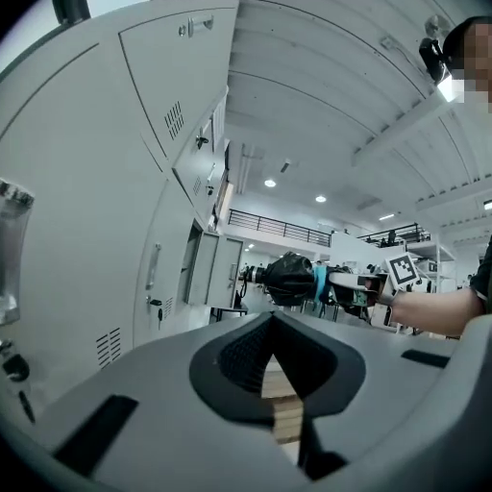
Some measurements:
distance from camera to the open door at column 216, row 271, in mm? The open door at column 216, row 271 sits about 815 millimetres away.
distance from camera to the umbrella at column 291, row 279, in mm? The umbrella at column 291, row 279 sits about 325 millimetres away.
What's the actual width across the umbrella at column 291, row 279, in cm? roughly 12.1 centimetres
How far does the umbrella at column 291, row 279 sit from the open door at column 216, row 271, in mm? Looks like 608 millimetres.
